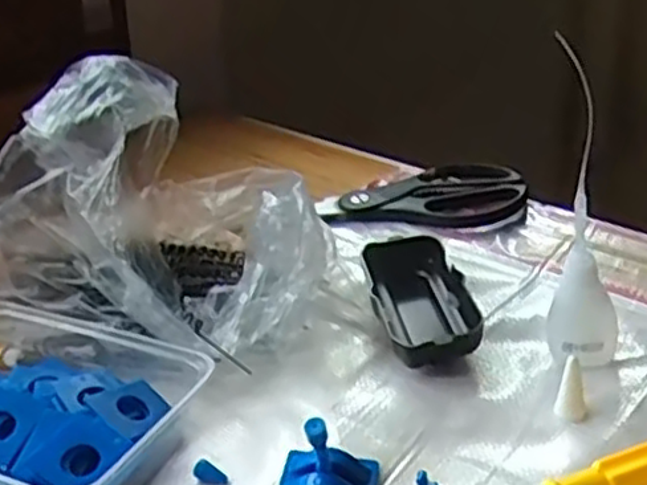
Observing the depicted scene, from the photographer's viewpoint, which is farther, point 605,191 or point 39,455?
point 605,191

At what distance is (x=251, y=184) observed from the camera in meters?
0.56

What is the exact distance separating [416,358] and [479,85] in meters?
1.47

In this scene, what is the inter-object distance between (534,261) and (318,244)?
151 millimetres

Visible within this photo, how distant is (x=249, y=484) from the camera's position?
15.63 inches

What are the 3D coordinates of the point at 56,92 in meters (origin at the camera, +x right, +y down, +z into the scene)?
(-0.158, -0.089, 0.499)

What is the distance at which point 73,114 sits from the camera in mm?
485

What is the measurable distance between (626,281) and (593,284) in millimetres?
102

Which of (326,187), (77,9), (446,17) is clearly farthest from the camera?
(446,17)

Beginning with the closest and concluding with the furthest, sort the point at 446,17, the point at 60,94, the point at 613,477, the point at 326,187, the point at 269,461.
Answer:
the point at 613,477
the point at 269,461
the point at 60,94
the point at 326,187
the point at 446,17

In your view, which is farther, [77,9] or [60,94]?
[77,9]

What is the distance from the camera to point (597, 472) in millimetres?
361

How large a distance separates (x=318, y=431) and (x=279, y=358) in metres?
0.12

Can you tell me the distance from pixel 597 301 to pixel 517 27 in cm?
138.1

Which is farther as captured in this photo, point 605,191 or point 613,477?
point 605,191

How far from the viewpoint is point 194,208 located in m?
0.59

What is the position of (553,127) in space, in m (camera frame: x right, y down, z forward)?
(0.525, -0.262, 1.905)

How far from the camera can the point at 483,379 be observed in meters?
0.45

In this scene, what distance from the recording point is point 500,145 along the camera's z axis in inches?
76.94

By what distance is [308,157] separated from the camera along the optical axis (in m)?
0.74

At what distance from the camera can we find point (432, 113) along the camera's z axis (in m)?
1.89

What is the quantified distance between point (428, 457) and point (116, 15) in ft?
1.88

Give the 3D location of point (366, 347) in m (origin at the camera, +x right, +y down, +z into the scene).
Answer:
(0.025, 0.060, 0.480)
